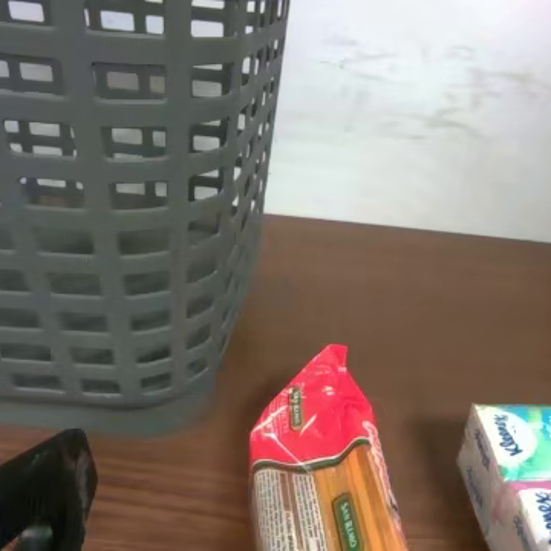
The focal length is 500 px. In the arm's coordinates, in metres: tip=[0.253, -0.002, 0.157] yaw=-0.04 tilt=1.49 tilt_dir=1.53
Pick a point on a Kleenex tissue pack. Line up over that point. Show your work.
Kleenex tissue pack: pixel (527, 475)
Where the gripper would land: below the picture
Offset right in the picture ~ 0.098 m
Offset up in the picture ~ 0.093 m
Picture right, in the arm's axes = (cos(yaw), sin(yaw)) = (cos(-0.04), sin(-0.04)) = (0.999, -0.040)
Picture up, in the arm's axes = (-sin(yaw), cos(yaw)) = (0.040, 0.999)
Move = offset right * picture right + offset up * picture up = 0.098 * (0.999, -0.040) + 0.093 * (0.040, 0.999) = (0.102, 0.089) m
Goal = tip + move = (0.253, -0.002) + (0.102, 0.089) = (0.355, 0.087) m
Distance to move = sqrt(0.102**2 + 0.089**2) = 0.135 m
Lined up before moving (within 0.02 m)? 0.135 >= 0.02, so no
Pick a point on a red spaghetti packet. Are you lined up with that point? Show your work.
Red spaghetti packet: pixel (331, 458)
Where the gripper would land: below the picture
Offset right in the picture ~ 0.007 m
Offset up in the picture ~ 0.107 m
Picture right, in the arm's axes = (cos(yaw), sin(yaw)) = (cos(-0.04), sin(-0.04)) = (0.999, -0.040)
Picture up, in the arm's axes = (-sin(yaw), cos(yaw)) = (0.040, 0.999)
Move = offset right * picture right + offset up * picture up = 0.007 * (0.999, -0.040) + 0.107 * (0.040, 0.999) = (0.011, 0.107) m
Goal = tip + move = (0.253, -0.002) + (0.011, 0.107) = (0.264, 0.105) m
Distance to move = sqrt(0.011**2 + 0.107**2) = 0.108 m
Lined up (within 0.02 m)? 0.108 >= 0.02, so no
